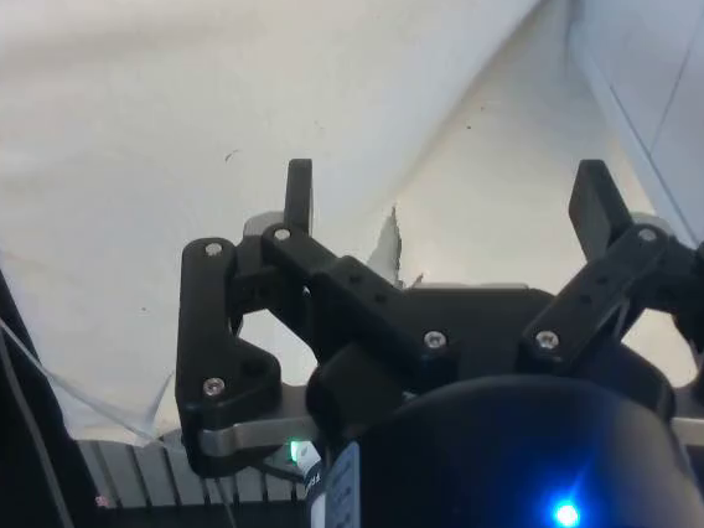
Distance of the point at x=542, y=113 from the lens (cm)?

61.9 cm

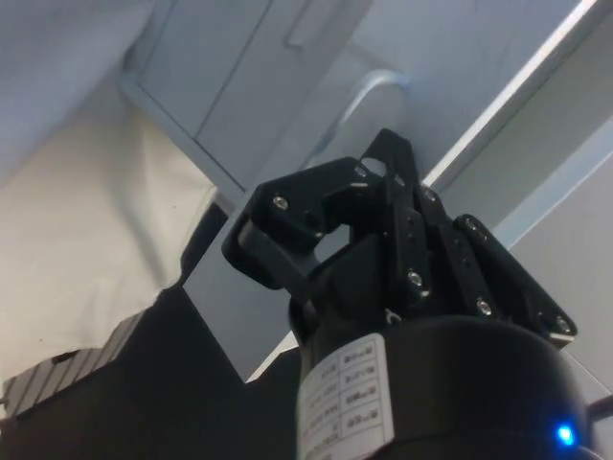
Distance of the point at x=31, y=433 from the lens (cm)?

100.9 cm

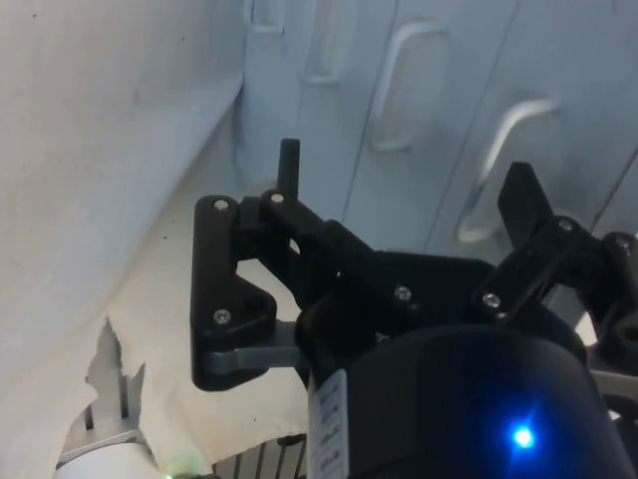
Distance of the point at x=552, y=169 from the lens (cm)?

24.1 cm

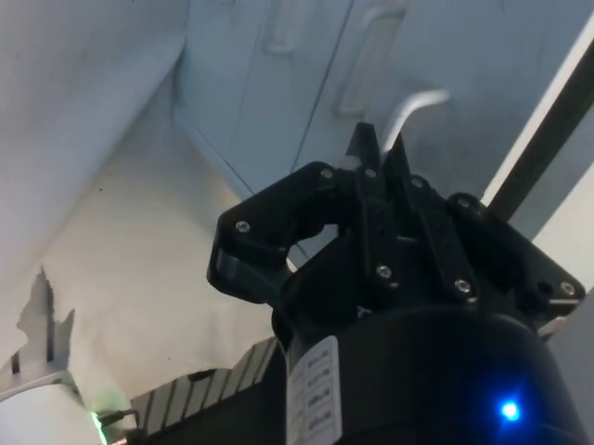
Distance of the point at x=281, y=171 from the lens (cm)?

42.7 cm

